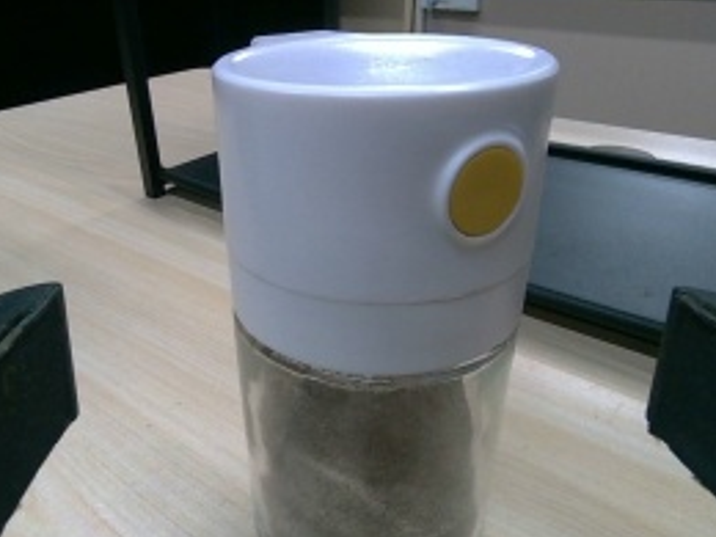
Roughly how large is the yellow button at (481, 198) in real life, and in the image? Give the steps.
True size ≈ 1.5 cm
Endpoints: (465, 231), (507, 148)
Apparent size = √((507 - 465)² + (231 - 148)²) = 93 px
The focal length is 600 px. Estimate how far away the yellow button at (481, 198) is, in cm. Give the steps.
Depth = focal length · true size / apparent size = 600 · 1.5 / 93 = 9.7 cm
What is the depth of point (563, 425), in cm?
21.4
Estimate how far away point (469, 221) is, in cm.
10.0
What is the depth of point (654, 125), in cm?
146.9
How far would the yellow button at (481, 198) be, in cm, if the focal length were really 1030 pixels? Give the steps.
Depth = focal length · true size / apparent size = 1030 · 1.5 / 93 = 16.6 cm
